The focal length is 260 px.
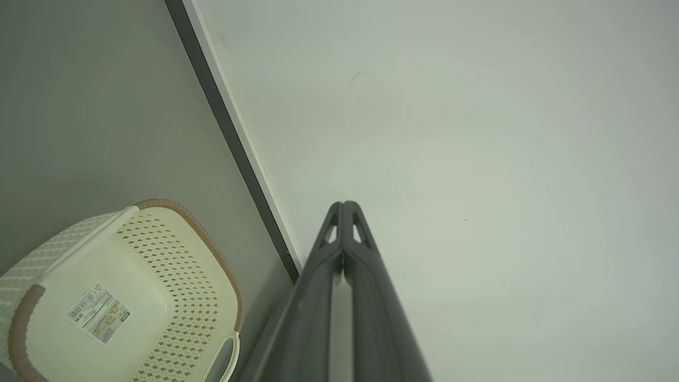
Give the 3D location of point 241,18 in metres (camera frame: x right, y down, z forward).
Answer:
(-0.179, -0.308, 0.481)

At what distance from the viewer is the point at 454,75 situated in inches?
18.89

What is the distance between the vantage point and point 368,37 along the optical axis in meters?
0.467

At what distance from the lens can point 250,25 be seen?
487mm

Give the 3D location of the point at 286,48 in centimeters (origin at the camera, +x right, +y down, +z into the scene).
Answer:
(-9.9, -26.1, 50.4)

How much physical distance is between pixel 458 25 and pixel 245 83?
0.428 m

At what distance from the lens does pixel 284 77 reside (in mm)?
542

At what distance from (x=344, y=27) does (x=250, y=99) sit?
10.25 inches

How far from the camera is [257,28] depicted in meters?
0.488

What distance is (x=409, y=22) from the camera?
1.446 ft

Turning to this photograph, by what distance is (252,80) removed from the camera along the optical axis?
1.839 ft

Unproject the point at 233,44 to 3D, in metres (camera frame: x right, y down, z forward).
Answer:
(-0.207, -0.277, 0.515)

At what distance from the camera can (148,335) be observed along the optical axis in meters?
0.405

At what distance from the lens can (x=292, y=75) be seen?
1.763ft
